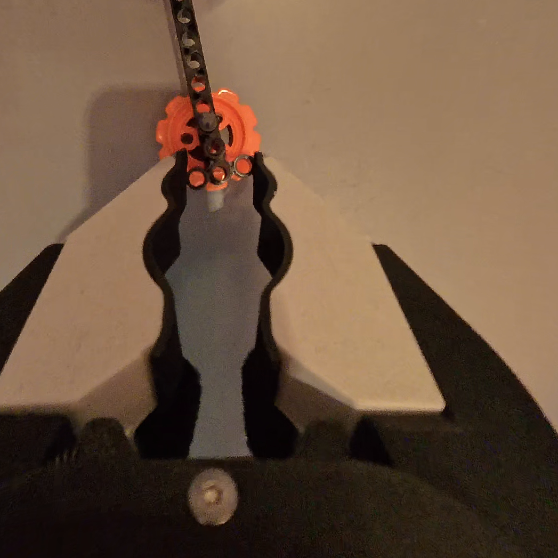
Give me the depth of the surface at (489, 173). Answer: Maybe 183 mm.
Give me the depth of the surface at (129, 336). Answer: Maybe 73 mm.
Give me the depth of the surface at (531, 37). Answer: Maybe 177 mm.
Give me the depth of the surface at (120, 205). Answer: Maybe 99 mm.
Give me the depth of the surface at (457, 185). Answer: Maybe 182 mm.
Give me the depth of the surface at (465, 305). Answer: Maybe 190 mm.
